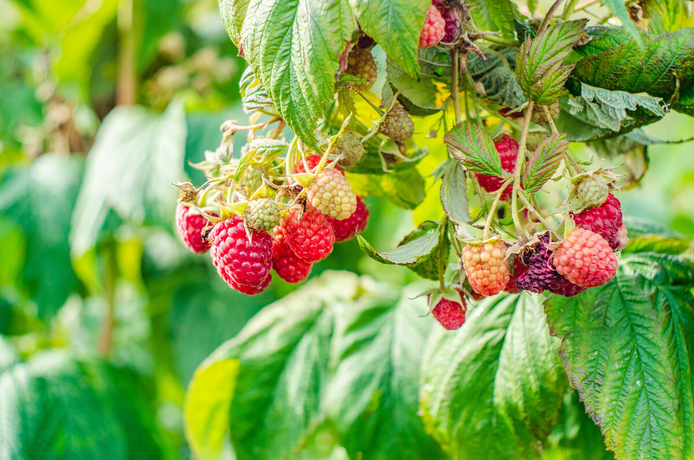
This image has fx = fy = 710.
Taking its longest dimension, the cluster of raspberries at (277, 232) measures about 2.2 inches.
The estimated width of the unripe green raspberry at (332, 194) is 0.6 inches.
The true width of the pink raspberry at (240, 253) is 0.8 inches.
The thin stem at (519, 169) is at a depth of 8.3 inches.
